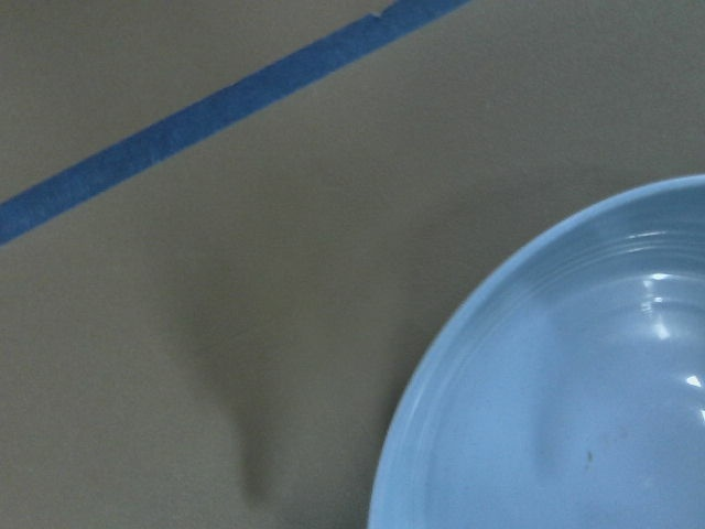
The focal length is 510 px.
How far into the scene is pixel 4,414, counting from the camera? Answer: 5.8 inches
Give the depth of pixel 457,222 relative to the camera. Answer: 6.3 inches
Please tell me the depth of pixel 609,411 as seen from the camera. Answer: 6.3 inches
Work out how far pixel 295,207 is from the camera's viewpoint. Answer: 6.0 inches
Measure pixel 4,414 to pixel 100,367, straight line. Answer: 1.2 inches
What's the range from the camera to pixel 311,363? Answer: 6.2 inches
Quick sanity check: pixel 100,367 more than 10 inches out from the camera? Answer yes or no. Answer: No
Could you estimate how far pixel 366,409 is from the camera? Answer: 6.4 inches
